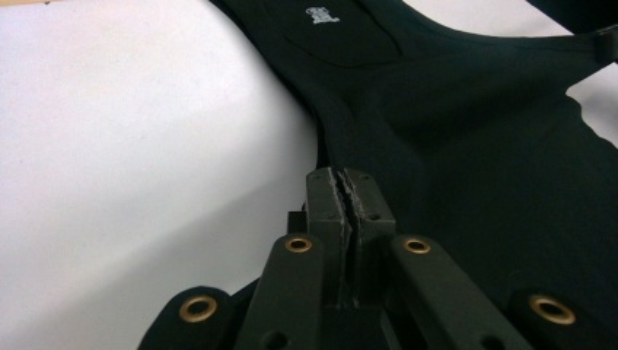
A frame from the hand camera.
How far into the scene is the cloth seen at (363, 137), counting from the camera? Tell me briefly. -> Maybe 200 millimetres.
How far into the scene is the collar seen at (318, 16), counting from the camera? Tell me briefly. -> Maybe 288 millimetres.
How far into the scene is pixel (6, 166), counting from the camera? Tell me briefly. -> Maybe 147 millimetres.
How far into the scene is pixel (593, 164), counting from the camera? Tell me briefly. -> Maybe 272 millimetres.
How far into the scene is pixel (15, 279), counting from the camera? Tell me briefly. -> Maybe 125 millimetres.
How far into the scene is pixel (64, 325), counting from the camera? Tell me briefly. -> Maybe 122 millimetres.
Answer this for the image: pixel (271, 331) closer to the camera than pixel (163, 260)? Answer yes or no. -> yes
